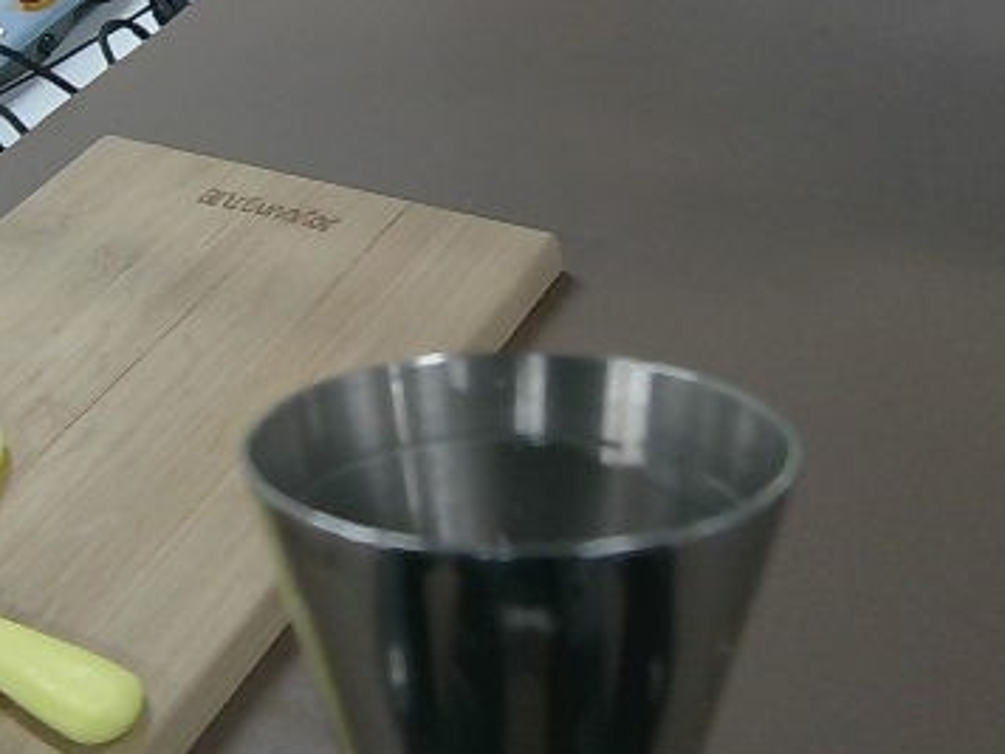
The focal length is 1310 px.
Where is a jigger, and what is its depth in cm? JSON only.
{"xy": [526, 498], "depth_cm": 14.2}
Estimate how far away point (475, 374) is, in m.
0.142
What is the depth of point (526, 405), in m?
0.143
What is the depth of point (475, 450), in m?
0.141
